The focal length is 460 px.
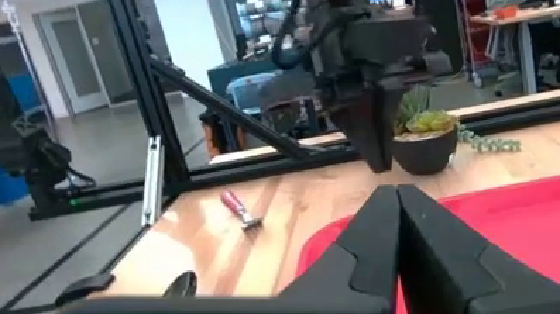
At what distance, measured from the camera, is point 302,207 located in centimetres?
62.3

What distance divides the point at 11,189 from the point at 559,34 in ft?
13.119

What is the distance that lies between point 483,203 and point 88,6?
5210 mm

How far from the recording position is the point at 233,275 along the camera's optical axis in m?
0.506

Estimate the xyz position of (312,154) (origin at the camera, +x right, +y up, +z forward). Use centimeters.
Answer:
(5.6, 0.5, 75.3)

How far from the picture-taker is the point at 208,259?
0.555 meters

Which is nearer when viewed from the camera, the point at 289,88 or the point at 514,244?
the point at 289,88

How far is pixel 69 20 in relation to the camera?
16.305 ft

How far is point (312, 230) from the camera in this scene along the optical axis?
1.816 ft

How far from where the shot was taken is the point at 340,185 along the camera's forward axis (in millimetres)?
663

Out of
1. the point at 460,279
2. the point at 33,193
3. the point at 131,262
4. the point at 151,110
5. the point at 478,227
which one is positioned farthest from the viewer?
the point at 33,193

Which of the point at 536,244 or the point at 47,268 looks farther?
the point at 47,268

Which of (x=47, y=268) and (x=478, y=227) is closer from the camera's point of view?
(x=478, y=227)

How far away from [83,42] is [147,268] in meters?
5.036

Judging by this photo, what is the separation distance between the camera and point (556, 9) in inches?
113.96

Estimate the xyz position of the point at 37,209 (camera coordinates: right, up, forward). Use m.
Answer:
(-0.412, -0.087, 0.862)

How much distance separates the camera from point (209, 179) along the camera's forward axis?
31.55 inches

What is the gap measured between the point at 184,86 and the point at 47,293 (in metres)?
2.193

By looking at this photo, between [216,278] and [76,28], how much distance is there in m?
5.137

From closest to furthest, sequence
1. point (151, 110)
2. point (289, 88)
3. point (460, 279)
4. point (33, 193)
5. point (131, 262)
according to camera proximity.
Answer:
point (460, 279) < point (289, 88) < point (131, 262) < point (151, 110) < point (33, 193)

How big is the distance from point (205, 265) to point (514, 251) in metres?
0.333

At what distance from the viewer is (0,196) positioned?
10.728 ft

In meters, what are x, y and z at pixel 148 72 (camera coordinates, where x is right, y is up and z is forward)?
(-0.206, 0.137, 0.760)
